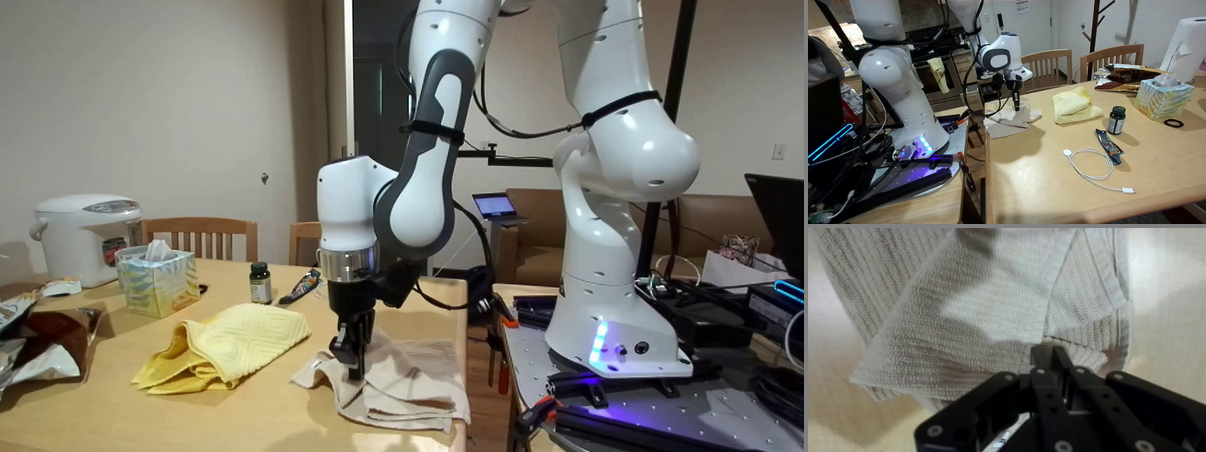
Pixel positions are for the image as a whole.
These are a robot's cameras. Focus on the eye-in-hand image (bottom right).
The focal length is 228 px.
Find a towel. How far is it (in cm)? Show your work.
Position in the image: (976, 321)
Edges: (850, 320), (1129, 320)
Span in pixels = 1129 − 850 = 279 px
True span ≈ 23.0 cm
Distance = focal length × true span ÷ span in pixels = 228 × 23.0 ÷ 279 = 18.8 cm
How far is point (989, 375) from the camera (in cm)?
19.2
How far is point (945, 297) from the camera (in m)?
0.170
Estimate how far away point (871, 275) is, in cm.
17.8
